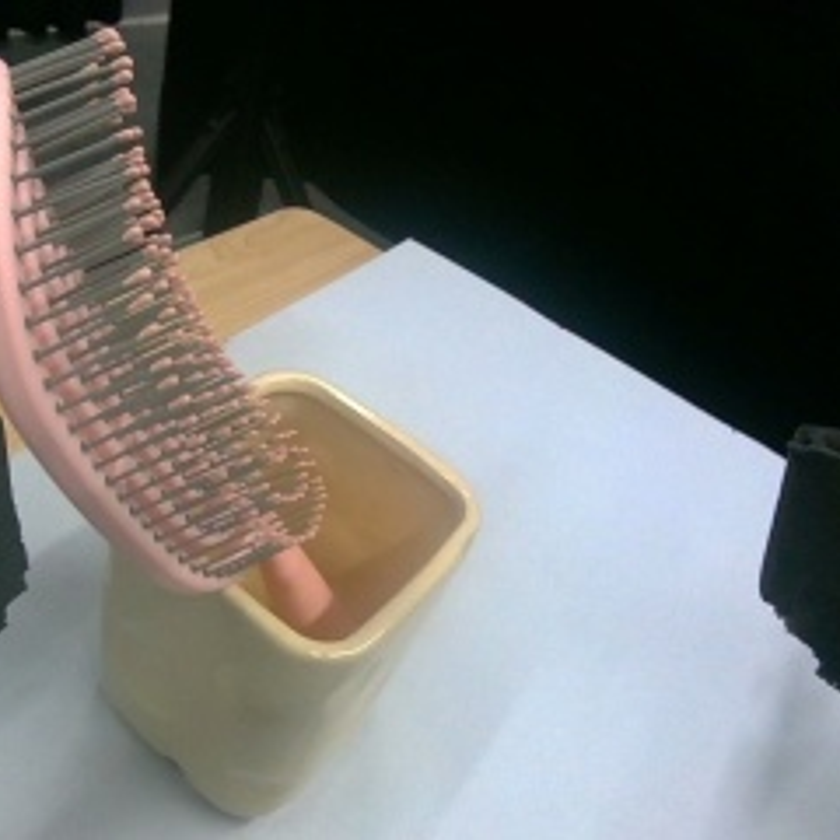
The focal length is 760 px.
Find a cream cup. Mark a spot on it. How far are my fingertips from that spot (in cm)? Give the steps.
Where the fingertips would meet: at (387, 464), depth ≈ 11.2 cm
Cream cup: at (278, 645), depth ≈ 17.1 cm
Ahead = object depth − fingertip depth = 17.1 − 11.2 = 5.9 cm
Right of the fingertips ≈ -1.9 cm
Down from the fingertips ≈ 4.5 cm
Distance = √(ahead² + right² + down²) = √(5.9² + (-1.9)² + 4.5²) = 7.7 cm
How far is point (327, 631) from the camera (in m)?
0.218
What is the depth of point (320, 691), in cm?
17.9
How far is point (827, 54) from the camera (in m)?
0.778
